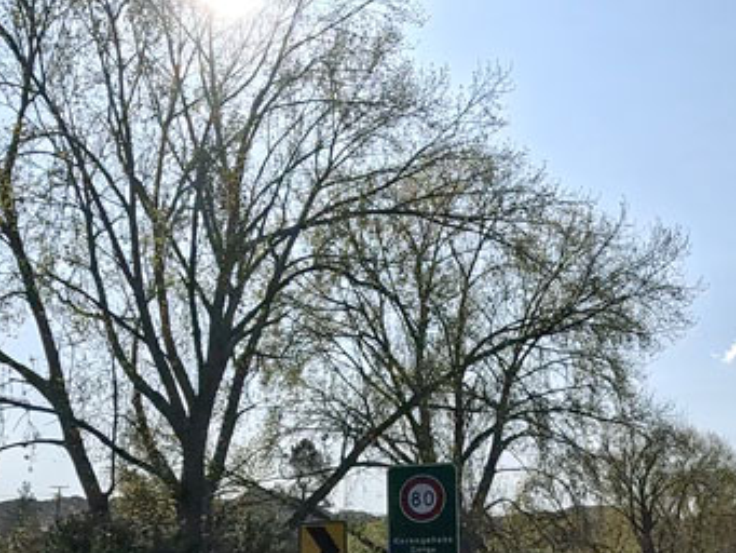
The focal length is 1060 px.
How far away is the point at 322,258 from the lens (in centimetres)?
2636

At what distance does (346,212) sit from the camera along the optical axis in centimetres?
2601

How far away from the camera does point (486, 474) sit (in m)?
36.7

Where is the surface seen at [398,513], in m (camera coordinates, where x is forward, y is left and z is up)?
(19.26, -0.56, -4.31)

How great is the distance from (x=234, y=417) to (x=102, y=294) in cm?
435

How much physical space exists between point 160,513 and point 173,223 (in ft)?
21.0

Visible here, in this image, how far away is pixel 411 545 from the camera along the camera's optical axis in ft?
62.1

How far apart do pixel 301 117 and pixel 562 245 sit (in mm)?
10559

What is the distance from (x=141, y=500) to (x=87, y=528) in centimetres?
173

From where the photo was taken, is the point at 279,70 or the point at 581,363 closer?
the point at 279,70

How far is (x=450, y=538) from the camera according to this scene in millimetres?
18734

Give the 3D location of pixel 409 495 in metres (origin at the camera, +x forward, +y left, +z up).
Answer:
(19.25, -0.76, -4.00)

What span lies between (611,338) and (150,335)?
515 inches

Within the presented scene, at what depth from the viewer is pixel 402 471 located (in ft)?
63.8

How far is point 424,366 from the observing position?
109 feet

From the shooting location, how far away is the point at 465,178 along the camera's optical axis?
1071 inches

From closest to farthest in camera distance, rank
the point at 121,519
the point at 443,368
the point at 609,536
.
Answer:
1. the point at 121,519
2. the point at 443,368
3. the point at 609,536

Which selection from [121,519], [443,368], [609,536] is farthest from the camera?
[609,536]

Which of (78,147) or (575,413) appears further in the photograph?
(575,413)

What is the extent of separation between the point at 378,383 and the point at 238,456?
6334mm

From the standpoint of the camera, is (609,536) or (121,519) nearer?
(121,519)

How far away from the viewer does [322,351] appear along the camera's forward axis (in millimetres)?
30174

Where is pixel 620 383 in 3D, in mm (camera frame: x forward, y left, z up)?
(31640, -7711, -3270)
